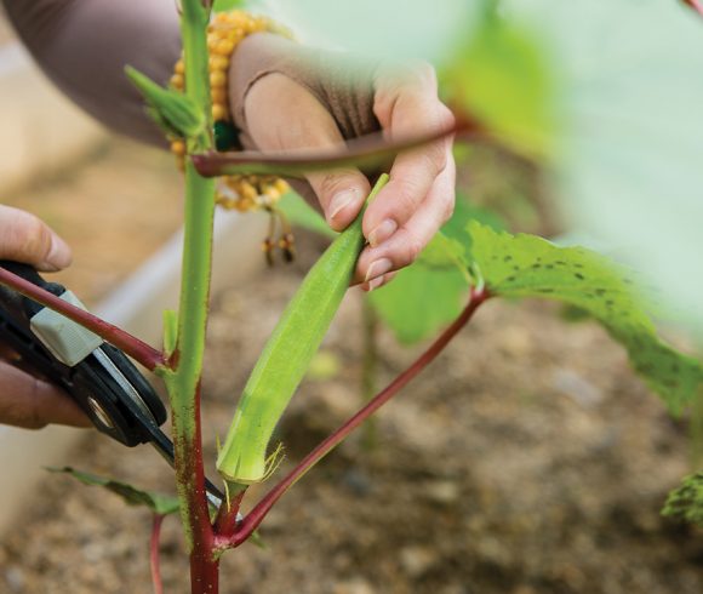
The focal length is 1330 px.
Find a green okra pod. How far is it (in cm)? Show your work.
Position in the image: (290, 357)
Endpoints: (227, 478), (384, 175)
Size in the image = √((384 − 227)² + (478 − 175)²) = 341 px
Real size ≈ 13.5 cm
Depth = focal length × real size ÷ size in the image = 1330 × 13.5 ÷ 341 = 52.7 cm
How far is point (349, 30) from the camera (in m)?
0.292
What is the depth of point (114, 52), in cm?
77.0
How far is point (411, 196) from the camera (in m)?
0.538
